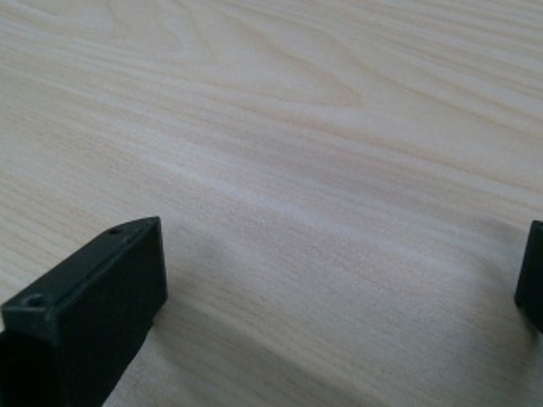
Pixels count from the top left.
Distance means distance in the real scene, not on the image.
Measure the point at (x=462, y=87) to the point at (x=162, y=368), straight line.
approximately 0.129 metres
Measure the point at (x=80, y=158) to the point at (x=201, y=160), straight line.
approximately 0.039 metres
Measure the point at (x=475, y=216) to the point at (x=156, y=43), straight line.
approximately 0.129 metres
